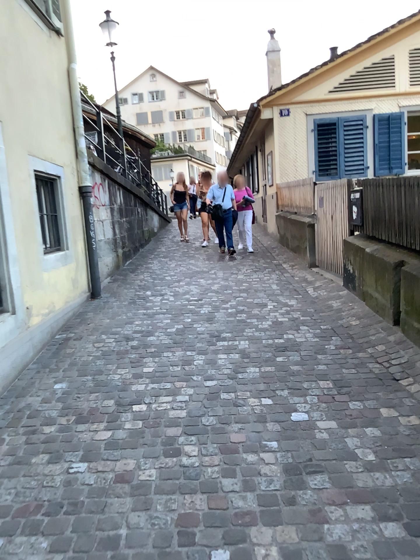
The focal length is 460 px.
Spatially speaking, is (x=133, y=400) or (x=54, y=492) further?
(x=133, y=400)

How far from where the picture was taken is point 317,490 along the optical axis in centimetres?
203

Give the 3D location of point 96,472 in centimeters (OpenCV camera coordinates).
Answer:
(-53, 94, 220)

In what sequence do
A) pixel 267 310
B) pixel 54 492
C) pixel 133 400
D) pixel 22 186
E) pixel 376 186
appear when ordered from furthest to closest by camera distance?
pixel 267 310 > pixel 376 186 > pixel 22 186 > pixel 133 400 > pixel 54 492

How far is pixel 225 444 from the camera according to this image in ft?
7.89

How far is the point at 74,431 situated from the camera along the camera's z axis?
2598mm

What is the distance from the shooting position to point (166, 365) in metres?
3.51

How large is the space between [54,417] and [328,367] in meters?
1.88

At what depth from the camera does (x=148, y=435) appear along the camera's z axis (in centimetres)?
252

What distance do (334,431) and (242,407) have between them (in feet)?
1.86

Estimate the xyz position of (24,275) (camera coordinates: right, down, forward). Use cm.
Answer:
(-146, 1, 366)

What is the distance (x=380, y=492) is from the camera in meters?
2.01

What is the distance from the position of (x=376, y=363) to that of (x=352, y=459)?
4.13 feet

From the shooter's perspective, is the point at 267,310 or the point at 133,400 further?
the point at 267,310

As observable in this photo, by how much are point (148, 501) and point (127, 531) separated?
19 centimetres

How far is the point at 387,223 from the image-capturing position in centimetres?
429

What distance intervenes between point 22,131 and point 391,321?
11.5ft

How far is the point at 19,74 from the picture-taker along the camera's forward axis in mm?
3766

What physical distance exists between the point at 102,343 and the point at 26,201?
1.35 meters

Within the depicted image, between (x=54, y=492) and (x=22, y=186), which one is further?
(x=22, y=186)

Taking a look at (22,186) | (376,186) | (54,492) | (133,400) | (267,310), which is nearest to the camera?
(54,492)

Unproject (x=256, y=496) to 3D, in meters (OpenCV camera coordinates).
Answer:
(0.20, 0.96, 1.99)

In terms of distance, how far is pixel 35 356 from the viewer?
3.80 meters
